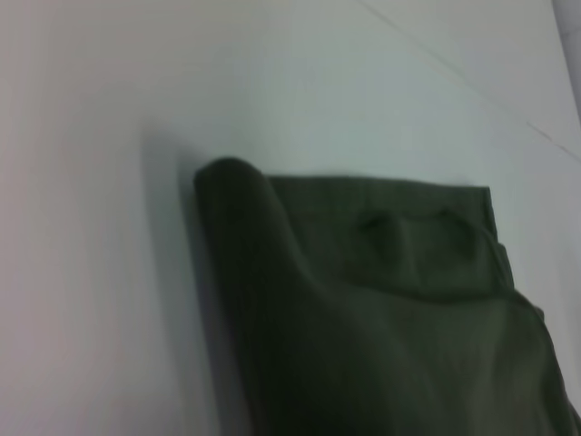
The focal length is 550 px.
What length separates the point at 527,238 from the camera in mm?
471

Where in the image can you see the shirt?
(381, 309)

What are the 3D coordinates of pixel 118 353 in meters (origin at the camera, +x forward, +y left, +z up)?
(0.177, 0.053, -0.042)

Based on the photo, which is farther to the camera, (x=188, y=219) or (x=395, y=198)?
(x=395, y=198)

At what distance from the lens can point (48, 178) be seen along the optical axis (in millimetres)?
176

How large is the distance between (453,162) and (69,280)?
304mm

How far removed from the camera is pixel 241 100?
25.2 cm

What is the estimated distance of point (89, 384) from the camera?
0.17 meters

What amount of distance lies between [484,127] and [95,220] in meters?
0.37

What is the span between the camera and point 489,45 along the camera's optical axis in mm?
527

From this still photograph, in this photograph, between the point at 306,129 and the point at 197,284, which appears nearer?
the point at 197,284

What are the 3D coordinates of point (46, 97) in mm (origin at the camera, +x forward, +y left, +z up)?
(183, 78, 41)

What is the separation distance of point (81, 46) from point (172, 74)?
0.127 ft

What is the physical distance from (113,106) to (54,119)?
0.078 ft

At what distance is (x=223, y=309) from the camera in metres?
0.21

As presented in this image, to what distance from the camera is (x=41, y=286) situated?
0.543 ft

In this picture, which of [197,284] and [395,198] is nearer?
[197,284]

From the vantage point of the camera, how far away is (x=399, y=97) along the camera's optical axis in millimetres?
367
